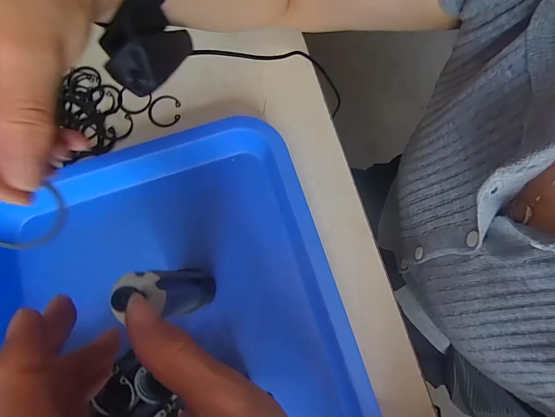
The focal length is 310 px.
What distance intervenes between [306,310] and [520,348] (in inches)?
6.32

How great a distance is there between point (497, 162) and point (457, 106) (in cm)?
5.0

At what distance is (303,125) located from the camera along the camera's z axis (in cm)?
32.8

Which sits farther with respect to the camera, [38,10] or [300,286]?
[300,286]

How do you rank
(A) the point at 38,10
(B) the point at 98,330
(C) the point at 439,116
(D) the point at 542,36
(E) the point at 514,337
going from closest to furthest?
(A) the point at 38,10, (D) the point at 542,36, (E) the point at 514,337, (C) the point at 439,116, (B) the point at 98,330

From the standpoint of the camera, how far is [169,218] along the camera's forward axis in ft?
1.031

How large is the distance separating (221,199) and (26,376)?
236 millimetres

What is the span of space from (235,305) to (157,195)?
0.448 ft

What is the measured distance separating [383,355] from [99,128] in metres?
0.364

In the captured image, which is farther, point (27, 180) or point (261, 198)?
point (261, 198)

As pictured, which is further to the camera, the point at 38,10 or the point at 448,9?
the point at 448,9

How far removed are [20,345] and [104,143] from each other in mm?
269

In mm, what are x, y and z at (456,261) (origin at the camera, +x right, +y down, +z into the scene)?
(139, 41, 239)

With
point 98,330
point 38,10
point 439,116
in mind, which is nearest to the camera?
point 38,10

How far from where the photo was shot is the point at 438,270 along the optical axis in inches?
10.15

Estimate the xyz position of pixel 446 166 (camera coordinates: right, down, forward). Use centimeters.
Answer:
(13.2, -3.3, 24.1)

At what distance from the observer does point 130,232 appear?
311 millimetres

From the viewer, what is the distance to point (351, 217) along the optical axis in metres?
0.309

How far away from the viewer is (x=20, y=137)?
4.85 inches

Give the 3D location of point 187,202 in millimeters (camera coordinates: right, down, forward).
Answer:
(-93, -6, 318)

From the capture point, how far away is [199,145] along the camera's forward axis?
0.978 feet

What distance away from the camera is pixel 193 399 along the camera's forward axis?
0.404 feet

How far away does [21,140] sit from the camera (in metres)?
0.124
